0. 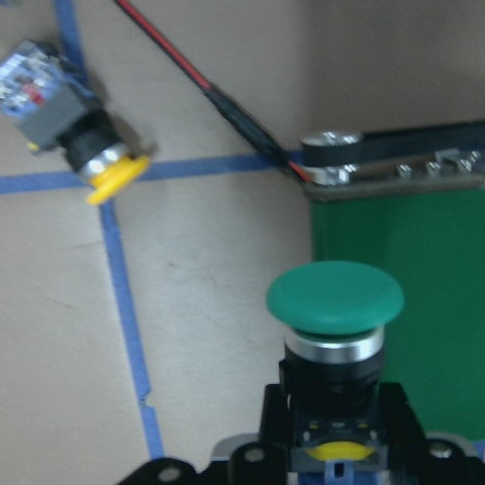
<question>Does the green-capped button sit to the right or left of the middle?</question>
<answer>Right</answer>
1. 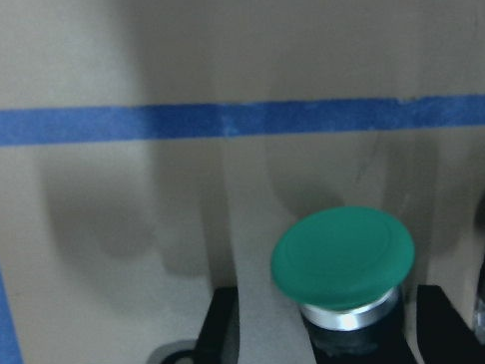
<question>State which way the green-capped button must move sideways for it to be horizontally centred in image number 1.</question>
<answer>Left</answer>
